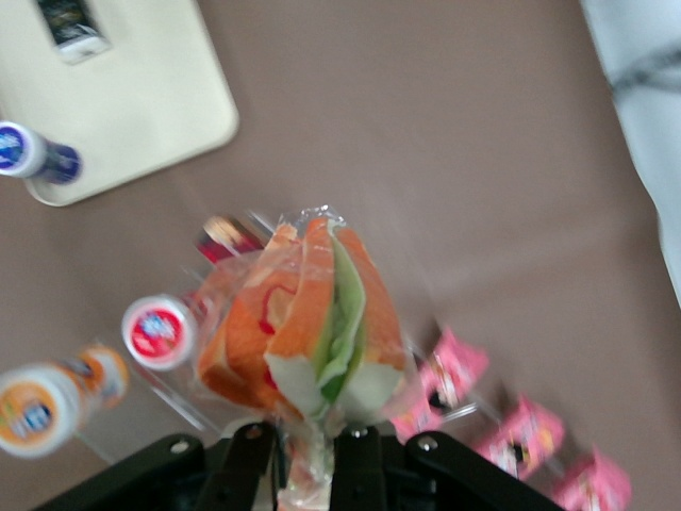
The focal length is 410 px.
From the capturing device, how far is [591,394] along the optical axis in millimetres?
503

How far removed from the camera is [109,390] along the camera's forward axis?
0.325 metres

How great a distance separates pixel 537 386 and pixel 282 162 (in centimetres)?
41.8

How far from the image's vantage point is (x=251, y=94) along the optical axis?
499 millimetres

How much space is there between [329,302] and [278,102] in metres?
0.437

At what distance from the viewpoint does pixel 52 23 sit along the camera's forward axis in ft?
1.538

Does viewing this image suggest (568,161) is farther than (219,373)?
Yes

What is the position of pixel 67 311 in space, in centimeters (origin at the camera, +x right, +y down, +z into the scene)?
(-34.3, 6.8, 50.2)

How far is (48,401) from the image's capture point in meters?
0.270

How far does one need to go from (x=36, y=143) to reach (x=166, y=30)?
0.202 metres

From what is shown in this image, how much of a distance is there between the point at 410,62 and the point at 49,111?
0.445 metres

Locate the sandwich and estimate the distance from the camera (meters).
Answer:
(309, 331), 0.111 meters

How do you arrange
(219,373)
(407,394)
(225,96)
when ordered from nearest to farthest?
(219,373) < (407,394) < (225,96)

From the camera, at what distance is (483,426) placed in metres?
0.500

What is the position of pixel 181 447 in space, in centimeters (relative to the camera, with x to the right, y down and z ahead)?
(-4.1, 4.9, 10.3)

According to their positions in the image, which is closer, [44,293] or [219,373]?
[219,373]

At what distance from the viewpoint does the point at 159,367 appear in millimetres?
332

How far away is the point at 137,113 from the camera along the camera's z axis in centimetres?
49.5
